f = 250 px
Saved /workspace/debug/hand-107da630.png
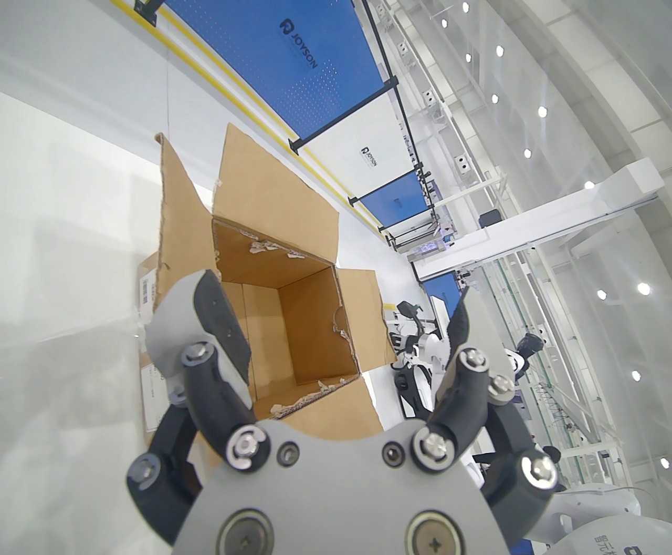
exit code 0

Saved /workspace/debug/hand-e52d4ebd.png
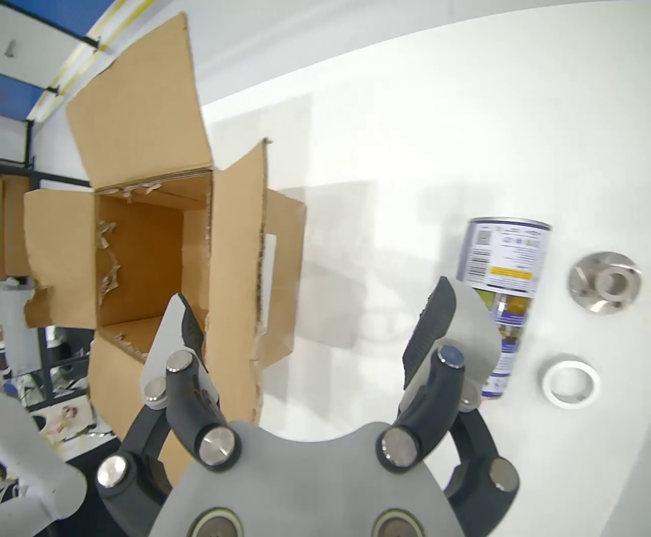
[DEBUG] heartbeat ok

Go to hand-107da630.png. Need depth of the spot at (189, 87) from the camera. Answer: Maybe 146.7cm.
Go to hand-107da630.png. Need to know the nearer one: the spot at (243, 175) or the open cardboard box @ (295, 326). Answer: It's the spot at (243, 175).
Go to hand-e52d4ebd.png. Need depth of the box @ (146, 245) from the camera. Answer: The depth is 44.9cm.
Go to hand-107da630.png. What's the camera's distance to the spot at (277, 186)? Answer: I'd estimate 38.4cm.
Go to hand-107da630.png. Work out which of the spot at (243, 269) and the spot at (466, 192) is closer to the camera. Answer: the spot at (243, 269)
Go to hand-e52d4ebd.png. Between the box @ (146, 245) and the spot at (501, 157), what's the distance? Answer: I'd say 55.9cm.
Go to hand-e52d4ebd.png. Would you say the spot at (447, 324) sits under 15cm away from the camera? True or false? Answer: true
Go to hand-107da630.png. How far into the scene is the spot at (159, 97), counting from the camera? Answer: Its depth is about 123.1cm.
